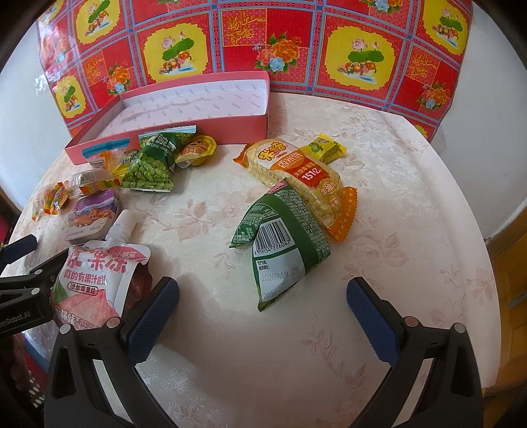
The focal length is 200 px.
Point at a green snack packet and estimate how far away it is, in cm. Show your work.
Pixel: (290, 244)
Opposite edges: (245, 213), (301, 278)
Span in pixels = √((301 − 245)² + (278 − 213)²) = 86 px
Physical span ≈ 4.5 cm
Distance = focal length × physical span ÷ span in pixels = 200 × 4.5 ÷ 86 = 10.5 cm
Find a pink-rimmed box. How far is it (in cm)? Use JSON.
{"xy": [227, 106], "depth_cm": 23.8}
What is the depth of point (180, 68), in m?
0.243
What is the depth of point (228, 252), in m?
0.125
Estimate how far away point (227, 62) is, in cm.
24.1
